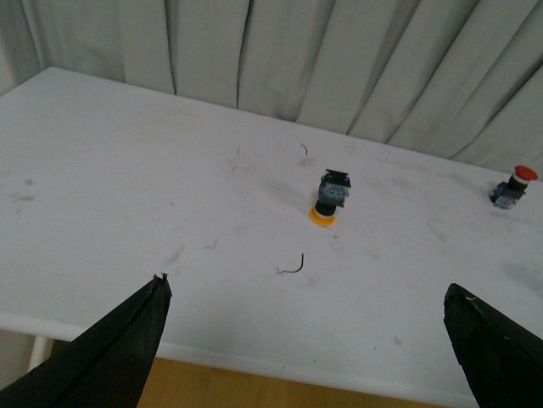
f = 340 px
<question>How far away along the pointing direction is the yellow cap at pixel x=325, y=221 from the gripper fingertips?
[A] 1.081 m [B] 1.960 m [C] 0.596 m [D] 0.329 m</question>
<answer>D</answer>
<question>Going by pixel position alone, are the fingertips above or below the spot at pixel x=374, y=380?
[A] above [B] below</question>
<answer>A</answer>
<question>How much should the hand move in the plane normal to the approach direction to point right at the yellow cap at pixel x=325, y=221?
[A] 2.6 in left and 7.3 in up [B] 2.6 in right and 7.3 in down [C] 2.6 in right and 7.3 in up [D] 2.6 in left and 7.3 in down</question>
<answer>B</answer>
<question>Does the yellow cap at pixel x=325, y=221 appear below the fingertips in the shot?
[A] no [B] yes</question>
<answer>A</answer>
